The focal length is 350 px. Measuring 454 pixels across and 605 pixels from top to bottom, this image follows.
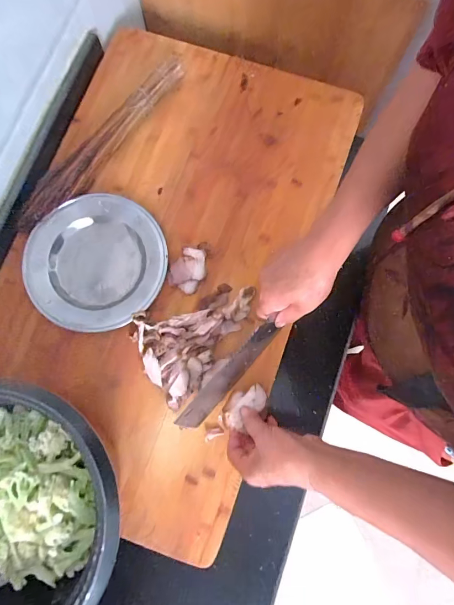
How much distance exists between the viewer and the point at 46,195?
55.6 centimetres

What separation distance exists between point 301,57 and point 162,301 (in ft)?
1.794

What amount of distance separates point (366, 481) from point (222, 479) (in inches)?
8.58

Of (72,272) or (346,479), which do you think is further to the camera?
(72,272)

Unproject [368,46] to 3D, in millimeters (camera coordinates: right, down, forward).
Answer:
(256, -465, 636)

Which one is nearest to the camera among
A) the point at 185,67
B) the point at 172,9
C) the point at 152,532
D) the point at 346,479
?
the point at 346,479

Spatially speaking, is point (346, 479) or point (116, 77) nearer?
point (346, 479)

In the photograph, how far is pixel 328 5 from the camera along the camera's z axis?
1.929 ft

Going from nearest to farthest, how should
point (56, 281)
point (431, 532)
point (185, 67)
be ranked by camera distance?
point (431, 532), point (56, 281), point (185, 67)

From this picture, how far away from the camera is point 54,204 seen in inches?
21.76

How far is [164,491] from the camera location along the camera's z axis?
47.8cm

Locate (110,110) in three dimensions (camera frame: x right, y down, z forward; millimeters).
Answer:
(-197, -324, 592)

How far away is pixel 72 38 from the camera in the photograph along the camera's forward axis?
58.3 centimetres

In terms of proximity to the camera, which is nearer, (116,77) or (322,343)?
(322,343)

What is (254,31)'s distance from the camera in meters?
0.671

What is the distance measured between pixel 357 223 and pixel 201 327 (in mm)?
246

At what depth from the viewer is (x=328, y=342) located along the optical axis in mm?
536

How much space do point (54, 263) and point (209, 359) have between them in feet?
0.939

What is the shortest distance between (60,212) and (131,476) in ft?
1.340

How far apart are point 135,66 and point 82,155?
0.210m

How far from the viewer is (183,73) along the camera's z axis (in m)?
0.595

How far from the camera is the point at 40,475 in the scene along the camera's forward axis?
39.9cm

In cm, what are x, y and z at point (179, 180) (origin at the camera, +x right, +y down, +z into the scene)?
(-7.6, -19.7, 56.5)
